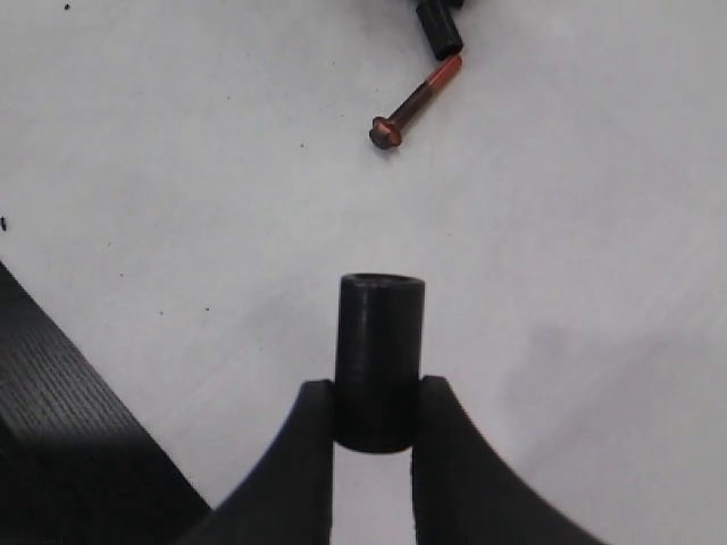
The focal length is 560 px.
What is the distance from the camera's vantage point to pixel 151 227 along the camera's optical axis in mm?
309

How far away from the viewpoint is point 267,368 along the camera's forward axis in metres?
0.294

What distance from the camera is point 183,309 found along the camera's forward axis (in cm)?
29.9

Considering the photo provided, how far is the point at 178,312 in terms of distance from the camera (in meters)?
0.299

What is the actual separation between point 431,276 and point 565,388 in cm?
9.2

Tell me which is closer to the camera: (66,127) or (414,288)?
(414,288)

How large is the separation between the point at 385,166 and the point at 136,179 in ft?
0.460

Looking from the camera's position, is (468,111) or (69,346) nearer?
(69,346)

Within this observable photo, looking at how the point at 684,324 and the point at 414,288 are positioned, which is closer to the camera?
the point at 414,288

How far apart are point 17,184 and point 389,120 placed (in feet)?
0.686

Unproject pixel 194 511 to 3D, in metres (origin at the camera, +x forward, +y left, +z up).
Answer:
(0.274, 0.084, -0.128)

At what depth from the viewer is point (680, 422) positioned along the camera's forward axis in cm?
29.5

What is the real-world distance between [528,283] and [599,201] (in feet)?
0.212

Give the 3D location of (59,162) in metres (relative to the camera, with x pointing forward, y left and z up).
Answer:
(0.315, 0.173, 0.048)

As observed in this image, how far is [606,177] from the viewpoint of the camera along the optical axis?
325mm

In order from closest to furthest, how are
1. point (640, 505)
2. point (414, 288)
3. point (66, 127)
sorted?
point (414, 288) < point (640, 505) < point (66, 127)

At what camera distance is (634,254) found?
0.315 m

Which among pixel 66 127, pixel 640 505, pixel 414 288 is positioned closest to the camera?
pixel 414 288

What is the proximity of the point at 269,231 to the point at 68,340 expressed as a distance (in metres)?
0.117

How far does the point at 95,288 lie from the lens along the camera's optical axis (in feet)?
0.984

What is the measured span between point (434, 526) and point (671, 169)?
1.013ft

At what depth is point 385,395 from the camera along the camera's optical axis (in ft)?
0.363

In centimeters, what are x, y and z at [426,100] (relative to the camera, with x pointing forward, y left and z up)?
(32.4, -3.4, 8.6)
